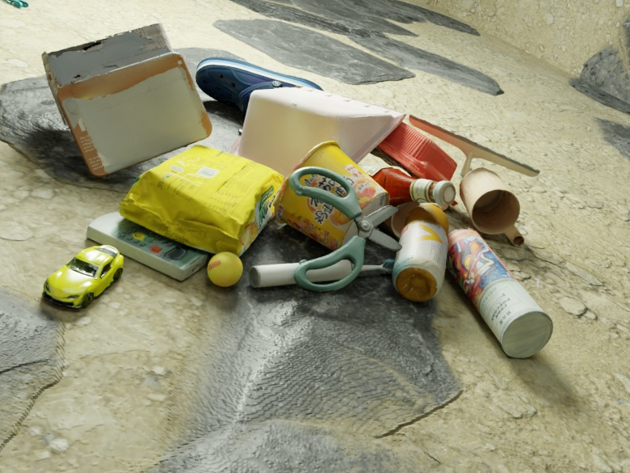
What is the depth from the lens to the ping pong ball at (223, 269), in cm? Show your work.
Edges: (206, 269), (243, 269)
Actual span parallel to the image plane ≈ 4.2 cm
Span in pixels = 243 - 206 = 37 px
Focal length ≈ 740 px
Depth = focal length × actual span / span in pixels = 740 × 4.2 / 37 = 84.0 cm
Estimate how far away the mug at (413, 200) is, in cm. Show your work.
Edges: (383, 187), (454, 187)
Actual span parallel to the image plane ≈ 11.2 cm
Span in pixels = 454 - 383 = 71 px
Depth = focal length × actual span / span in pixels = 740 × 11.2 / 71 = 116.7 cm
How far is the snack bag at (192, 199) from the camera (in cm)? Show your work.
Edges: (140, 177), (269, 219)
Actual span parallel to the image plane ≈ 17.9 cm
Span in pixels = √((269 - 140)² + (219 - 177)²) = 136 px
Depth = focal length × actual span / span in pixels = 740 × 17.9 / 136 = 97.4 cm
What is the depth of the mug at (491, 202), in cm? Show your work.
Edges: (477, 168), (517, 245)
Actual span parallel to the image plane ≈ 15.0 cm
Span in pixels = √((517 - 477)² + (245 - 168)²) = 87 px
Depth = focal length × actual span / span in pixels = 740 × 15.0 / 87 = 127.6 cm
